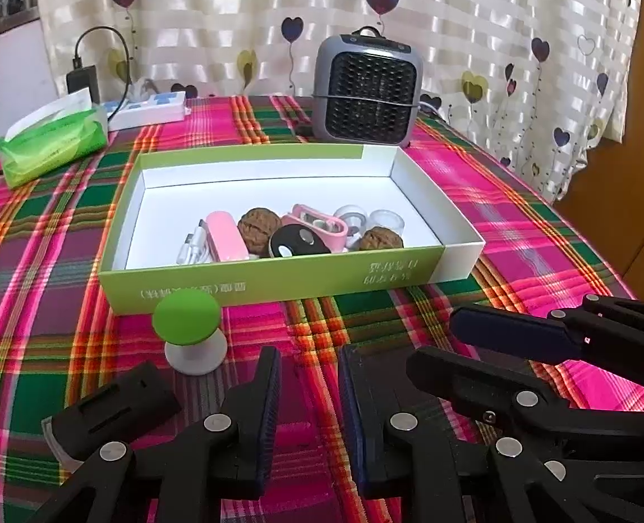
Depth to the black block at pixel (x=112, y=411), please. 0.116 m
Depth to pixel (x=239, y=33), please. 0.461 m
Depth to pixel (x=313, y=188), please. 0.301 m
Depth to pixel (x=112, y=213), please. 0.245 m
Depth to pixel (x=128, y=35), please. 0.398 m
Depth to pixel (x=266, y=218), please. 0.216 m
